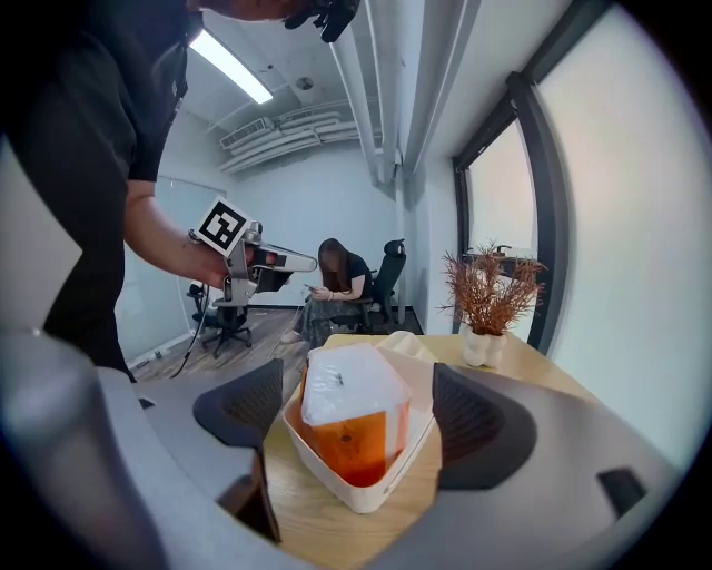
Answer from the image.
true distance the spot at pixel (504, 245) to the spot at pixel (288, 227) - 2.86 m
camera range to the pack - 0.10 m
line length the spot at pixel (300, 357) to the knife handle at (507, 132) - not in this picture
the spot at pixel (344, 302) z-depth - 1.41 m
